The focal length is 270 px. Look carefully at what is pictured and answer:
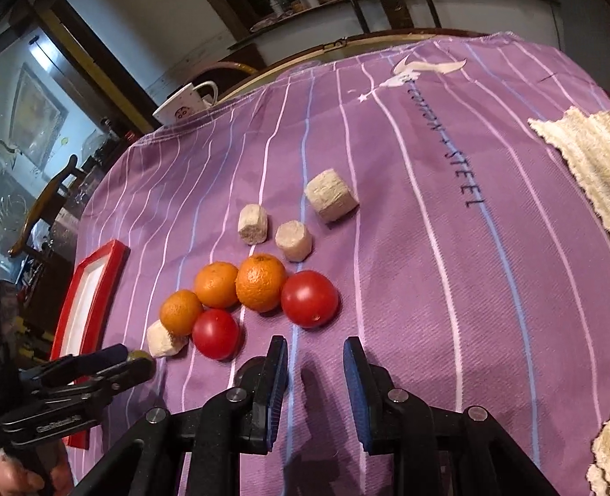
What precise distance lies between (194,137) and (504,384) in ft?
1.869

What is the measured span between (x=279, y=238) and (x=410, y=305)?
0.308 feet

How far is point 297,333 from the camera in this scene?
6.01 inches

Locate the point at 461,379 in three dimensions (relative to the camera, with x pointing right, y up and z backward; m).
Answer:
(0.074, -0.061, -0.099)

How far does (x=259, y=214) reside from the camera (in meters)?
0.205

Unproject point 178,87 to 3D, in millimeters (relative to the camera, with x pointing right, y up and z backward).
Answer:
(-910, 1188, -1529)

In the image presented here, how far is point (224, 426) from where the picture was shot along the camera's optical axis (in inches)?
2.40

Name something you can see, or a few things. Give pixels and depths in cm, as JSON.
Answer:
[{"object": "plum", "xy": [217, 335], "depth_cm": 15.1}, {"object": "white mug", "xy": [183, 105], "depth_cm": 42.8}, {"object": "tomatoes", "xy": [310, 298], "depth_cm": 13.5}]

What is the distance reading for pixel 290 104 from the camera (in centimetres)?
35.5

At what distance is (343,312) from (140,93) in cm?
197.9

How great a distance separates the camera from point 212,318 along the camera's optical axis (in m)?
0.156

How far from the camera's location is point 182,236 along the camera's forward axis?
272mm

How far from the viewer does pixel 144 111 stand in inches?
56.11

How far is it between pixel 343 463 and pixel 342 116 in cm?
30.1

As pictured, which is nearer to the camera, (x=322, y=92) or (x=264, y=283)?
(x=264, y=283)

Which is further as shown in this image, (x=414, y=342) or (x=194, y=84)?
(x=194, y=84)

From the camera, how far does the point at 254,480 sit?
0.107 m

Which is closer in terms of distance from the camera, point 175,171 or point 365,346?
point 365,346
